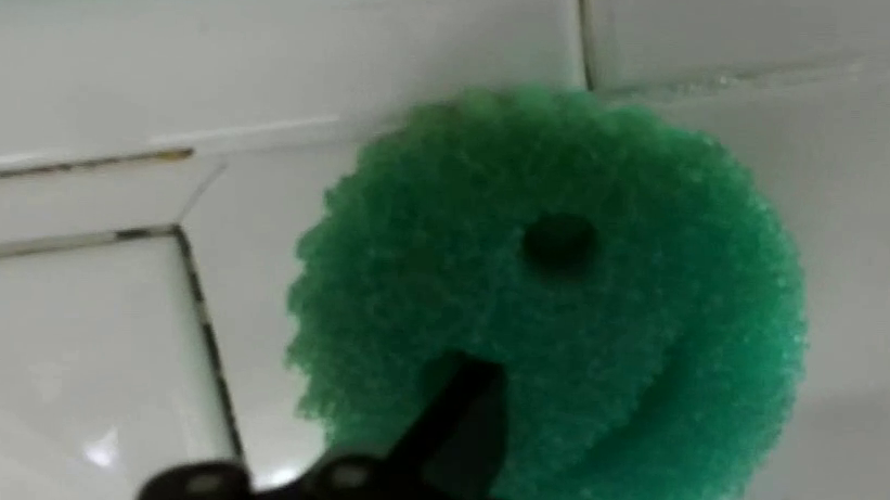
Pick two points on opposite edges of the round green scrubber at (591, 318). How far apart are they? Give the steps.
Real size ≈ 9.8 cm
Opposite edges: (320, 218), (795, 394)
Size in the image = sqrt((795 - 320)^2 + (394 - 218)^2) = 507 px
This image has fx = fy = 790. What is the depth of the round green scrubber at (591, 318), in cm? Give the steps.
Depth = focal length * real size / size in the image = 790 * 9.8 / 507 = 15.3 cm
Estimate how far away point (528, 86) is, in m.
0.17
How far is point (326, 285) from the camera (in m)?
0.15
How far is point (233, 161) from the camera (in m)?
0.17
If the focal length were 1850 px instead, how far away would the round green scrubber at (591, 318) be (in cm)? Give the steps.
Depth = focal length * real size / size in the image = 1850 * 9.8 / 507 = 35.8 cm
